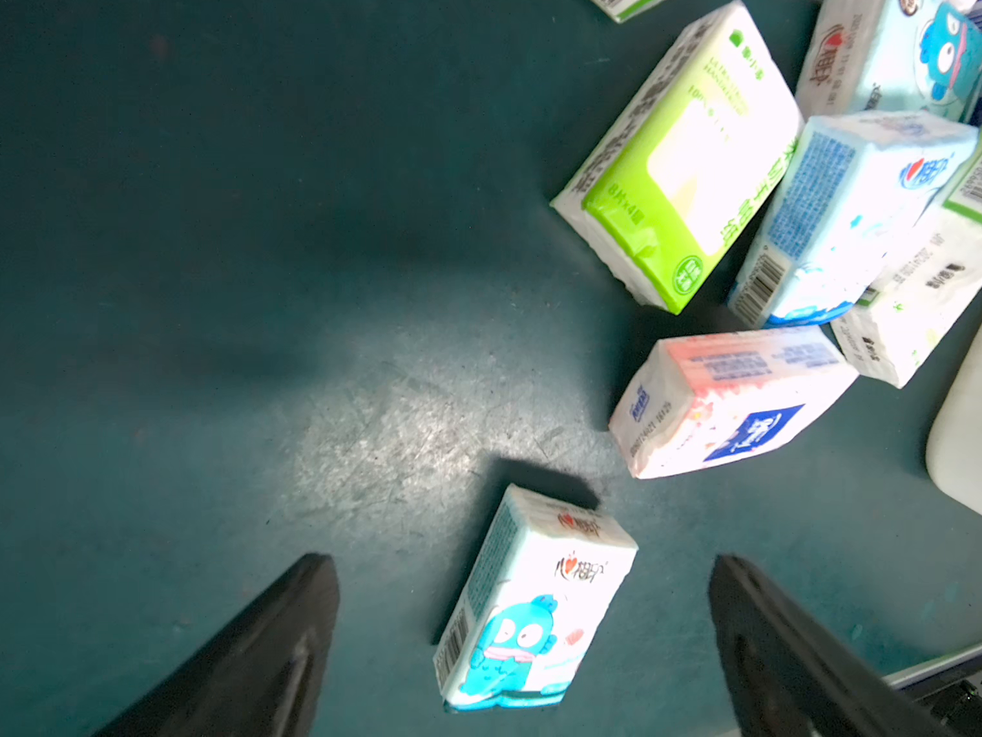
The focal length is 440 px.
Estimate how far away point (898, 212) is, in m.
0.144
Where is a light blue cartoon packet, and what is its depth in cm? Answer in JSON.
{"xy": [551, 568], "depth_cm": 15.0}
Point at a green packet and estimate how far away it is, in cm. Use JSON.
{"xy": [663, 196], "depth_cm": 12.6}
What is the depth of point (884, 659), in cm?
32.9
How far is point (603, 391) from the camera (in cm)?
17.1
